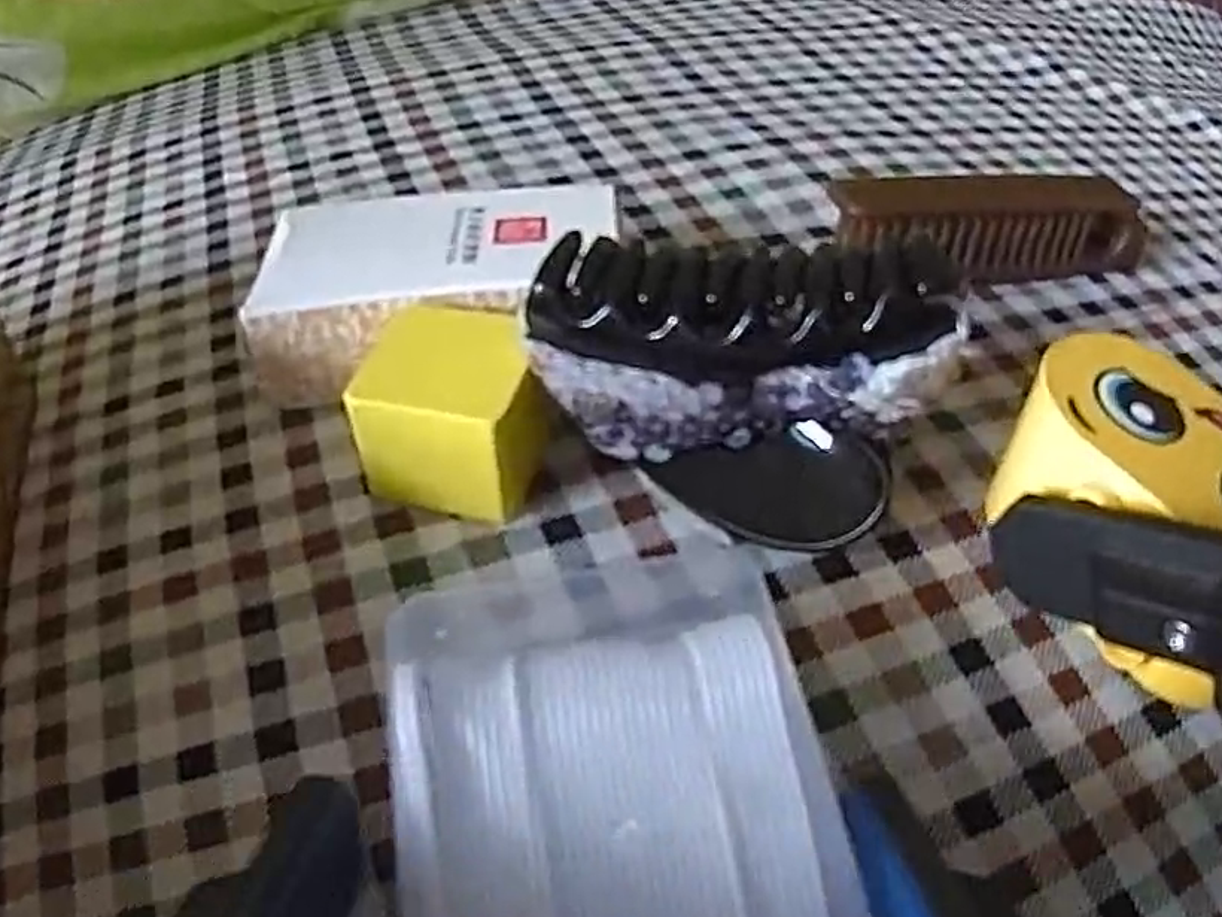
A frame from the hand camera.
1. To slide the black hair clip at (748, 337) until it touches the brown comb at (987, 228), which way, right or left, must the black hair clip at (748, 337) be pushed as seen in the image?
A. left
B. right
B
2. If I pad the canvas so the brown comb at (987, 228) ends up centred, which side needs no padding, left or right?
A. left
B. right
A
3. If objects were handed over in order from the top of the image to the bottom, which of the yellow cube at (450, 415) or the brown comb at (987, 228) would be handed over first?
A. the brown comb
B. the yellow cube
A
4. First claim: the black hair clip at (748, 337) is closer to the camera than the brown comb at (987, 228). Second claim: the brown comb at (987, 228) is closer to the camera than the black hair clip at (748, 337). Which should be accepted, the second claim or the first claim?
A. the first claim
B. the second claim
A
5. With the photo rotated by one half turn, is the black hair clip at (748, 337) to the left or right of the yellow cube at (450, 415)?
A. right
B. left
B
